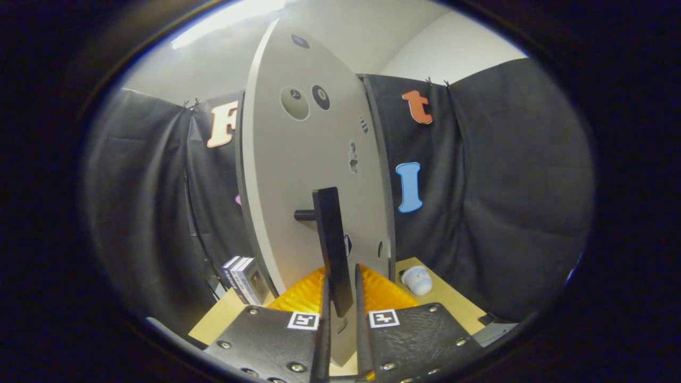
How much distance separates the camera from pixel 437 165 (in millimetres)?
365

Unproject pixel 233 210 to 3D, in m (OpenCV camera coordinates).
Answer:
(-0.239, 0.029, 0.319)

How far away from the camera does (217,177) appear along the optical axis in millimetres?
306

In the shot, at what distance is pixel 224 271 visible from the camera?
8.60 inches

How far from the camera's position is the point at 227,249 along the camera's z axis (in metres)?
0.32

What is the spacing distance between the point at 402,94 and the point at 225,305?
0.65 m

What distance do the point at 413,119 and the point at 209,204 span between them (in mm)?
509

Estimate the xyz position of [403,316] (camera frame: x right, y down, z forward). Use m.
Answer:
(0.028, 0.064, 0.061)

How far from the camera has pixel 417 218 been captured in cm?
38.9

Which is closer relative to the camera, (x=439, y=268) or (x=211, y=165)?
(x=211, y=165)

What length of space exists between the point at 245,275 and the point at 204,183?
250 millimetres

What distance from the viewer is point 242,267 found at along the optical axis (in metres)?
0.23

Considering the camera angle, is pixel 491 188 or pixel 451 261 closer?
pixel 491 188

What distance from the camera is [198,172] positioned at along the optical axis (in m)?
0.29

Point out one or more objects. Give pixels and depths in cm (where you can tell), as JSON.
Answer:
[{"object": "boxed pack", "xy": [246, 279], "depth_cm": 22.9}, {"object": "black bar handle", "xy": [332, 244]}, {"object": "orange mat", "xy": [308, 292]}, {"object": "pale cabinet door", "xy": [314, 175]}, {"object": "wooden table", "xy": [452, 298], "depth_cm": 20.5}]

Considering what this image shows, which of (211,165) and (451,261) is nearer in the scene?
(211,165)

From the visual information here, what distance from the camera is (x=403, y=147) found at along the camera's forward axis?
34.8 centimetres

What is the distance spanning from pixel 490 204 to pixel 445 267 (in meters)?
0.26
